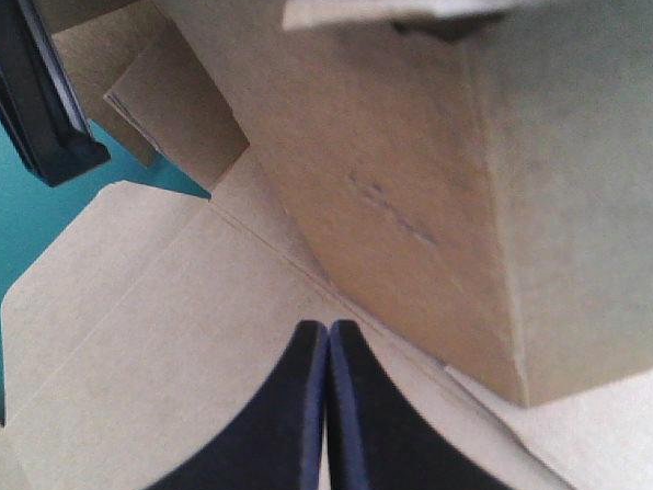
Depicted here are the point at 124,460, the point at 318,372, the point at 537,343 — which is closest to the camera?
the point at 318,372

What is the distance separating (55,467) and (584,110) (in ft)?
1.092

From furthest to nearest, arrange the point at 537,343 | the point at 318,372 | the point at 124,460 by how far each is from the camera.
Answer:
1. the point at 124,460
2. the point at 537,343
3. the point at 318,372

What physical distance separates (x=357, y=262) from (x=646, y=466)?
13.0 cm

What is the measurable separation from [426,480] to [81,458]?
0.993ft

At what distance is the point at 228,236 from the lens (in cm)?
33.1

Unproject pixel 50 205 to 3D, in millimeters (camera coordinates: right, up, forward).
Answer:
(-214, 31, 420)

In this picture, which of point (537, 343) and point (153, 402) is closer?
point (537, 343)

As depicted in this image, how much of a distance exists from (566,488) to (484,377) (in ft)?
0.162

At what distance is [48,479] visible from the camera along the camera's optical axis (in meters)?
0.316

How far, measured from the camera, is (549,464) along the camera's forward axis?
0.219 metres

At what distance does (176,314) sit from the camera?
32.2cm

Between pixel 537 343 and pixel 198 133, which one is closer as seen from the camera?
pixel 537 343

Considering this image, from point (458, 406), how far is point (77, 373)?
230mm

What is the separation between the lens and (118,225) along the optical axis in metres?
0.372

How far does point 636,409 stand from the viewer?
0.216 metres

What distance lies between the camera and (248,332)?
299 mm

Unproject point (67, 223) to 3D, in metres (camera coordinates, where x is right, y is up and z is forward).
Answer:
(-0.194, 0.017, 0.407)

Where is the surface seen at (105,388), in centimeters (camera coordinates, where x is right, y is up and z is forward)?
(-13.0, -8.4, 32.4)

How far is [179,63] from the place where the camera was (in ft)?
1.028

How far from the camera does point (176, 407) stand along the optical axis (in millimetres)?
300

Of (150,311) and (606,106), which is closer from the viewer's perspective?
(606,106)

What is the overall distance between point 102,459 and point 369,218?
9.13 inches
